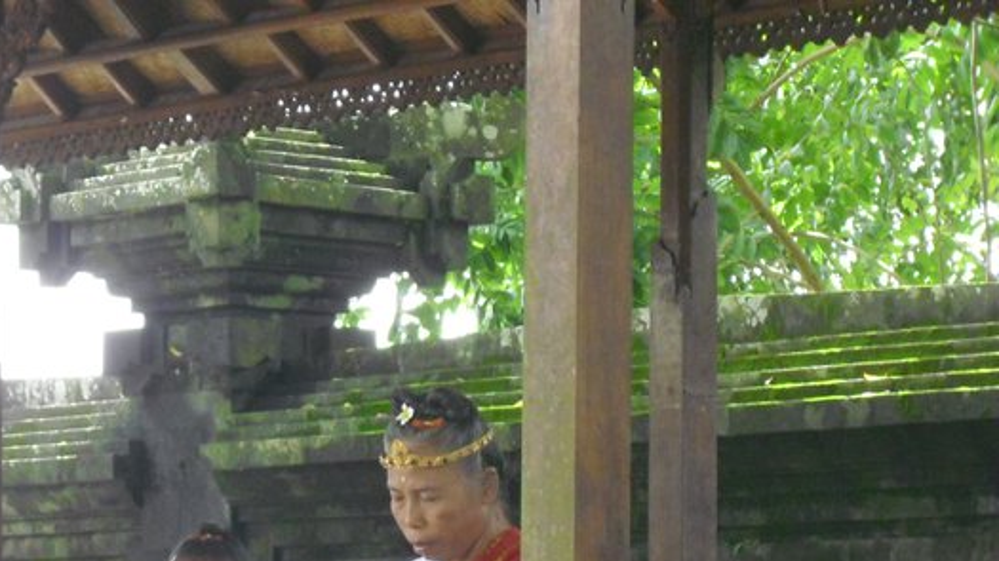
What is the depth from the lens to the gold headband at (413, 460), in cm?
746.0
